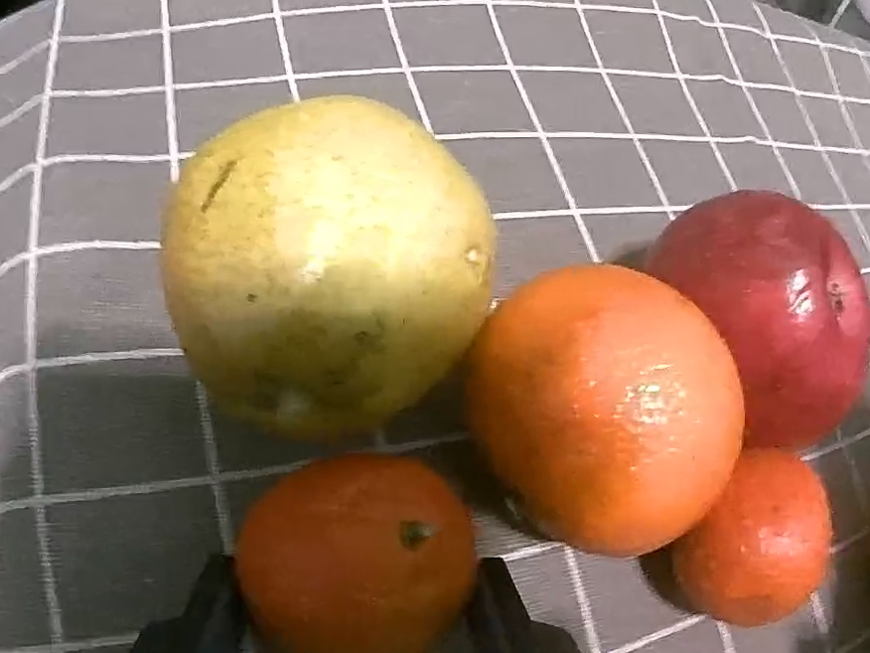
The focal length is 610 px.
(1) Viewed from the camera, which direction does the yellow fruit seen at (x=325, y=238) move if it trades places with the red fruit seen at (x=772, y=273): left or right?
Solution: Right
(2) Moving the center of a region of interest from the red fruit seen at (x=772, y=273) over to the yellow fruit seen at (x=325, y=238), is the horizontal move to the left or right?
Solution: Left
